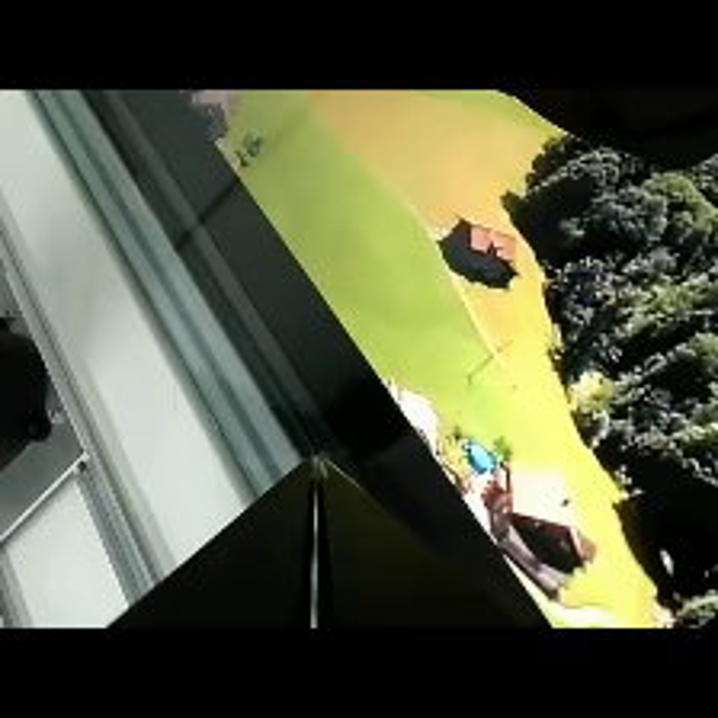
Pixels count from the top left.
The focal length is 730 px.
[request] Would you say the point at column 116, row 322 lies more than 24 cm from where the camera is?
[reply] yes
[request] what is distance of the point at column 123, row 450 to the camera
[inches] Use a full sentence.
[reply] The z-distance from the camera to the point at column 123, row 450 is 20.1 in.
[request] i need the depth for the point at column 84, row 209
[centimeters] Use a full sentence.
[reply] The estimated depth of the point at column 84, row 209 from the camera is 58.5 cm.
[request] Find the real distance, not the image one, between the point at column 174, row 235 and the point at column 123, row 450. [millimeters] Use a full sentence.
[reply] In the real scene, the point at column 174, row 235 and the point at column 123, row 450 are separated by 158 mm, point to point.
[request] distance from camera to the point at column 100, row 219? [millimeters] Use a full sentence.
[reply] The distance between the lens and the point at column 100, row 219 is 573 mm.
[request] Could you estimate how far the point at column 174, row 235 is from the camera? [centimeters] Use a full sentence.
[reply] The camera is separated from the point at column 174, row 235 by 52.7 cm.
